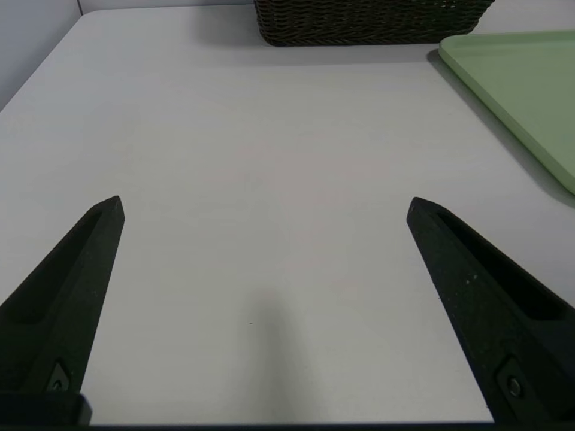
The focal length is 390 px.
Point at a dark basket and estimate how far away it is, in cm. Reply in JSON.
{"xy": [362, 23], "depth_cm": 41.4}
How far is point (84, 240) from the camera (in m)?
0.095
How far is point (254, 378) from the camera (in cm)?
17.6
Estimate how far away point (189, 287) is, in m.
0.213
